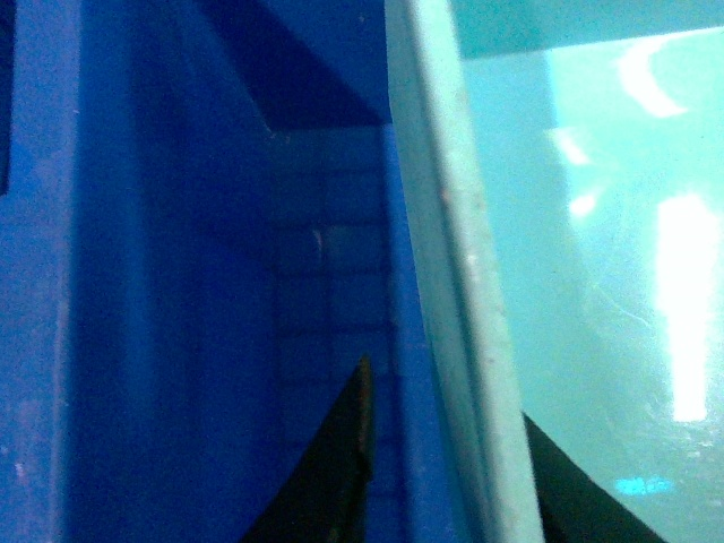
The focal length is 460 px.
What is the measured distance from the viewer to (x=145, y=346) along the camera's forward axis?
12.8 cm

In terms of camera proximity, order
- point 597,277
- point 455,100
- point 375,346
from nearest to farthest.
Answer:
1. point 455,100
2. point 597,277
3. point 375,346

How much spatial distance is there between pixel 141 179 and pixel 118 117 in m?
0.020

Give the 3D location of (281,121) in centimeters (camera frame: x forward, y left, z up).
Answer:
(25.0, 5.0, 8.8)

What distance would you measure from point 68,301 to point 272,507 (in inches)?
2.50

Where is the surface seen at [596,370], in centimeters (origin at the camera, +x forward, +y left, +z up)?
(14.3, -7.0, -2.8)

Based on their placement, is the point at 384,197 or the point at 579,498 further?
the point at 384,197

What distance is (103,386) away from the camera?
0.332 feet

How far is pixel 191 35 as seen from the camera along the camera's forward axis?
0.176 meters

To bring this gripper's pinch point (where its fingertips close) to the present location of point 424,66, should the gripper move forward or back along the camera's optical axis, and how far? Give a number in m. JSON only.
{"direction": "back", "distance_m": 0.045}

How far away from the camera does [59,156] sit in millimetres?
99

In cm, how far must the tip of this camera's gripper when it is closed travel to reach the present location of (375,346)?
14.5

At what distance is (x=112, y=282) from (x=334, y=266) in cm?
14.8

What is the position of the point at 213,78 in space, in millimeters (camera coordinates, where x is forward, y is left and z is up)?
(192, 67, 86)

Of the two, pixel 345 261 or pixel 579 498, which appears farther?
pixel 345 261

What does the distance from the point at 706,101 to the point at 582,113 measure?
4.1cm

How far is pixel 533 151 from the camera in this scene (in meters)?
0.149

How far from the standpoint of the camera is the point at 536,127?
5.86 inches

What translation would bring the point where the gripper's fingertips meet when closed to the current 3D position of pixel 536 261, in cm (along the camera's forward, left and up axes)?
(4.7, -4.4, 2.9)

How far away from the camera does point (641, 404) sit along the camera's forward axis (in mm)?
141

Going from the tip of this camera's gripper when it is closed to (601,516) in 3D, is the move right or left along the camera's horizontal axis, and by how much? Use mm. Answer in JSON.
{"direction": "right", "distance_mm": 23}

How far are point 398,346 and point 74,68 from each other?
17.9cm

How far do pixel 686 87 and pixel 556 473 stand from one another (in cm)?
14.4

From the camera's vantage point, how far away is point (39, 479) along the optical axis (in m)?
0.088

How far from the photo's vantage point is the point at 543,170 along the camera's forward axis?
148 millimetres

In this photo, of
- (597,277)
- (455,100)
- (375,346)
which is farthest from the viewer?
(375,346)

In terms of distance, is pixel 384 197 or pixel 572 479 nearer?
pixel 572 479
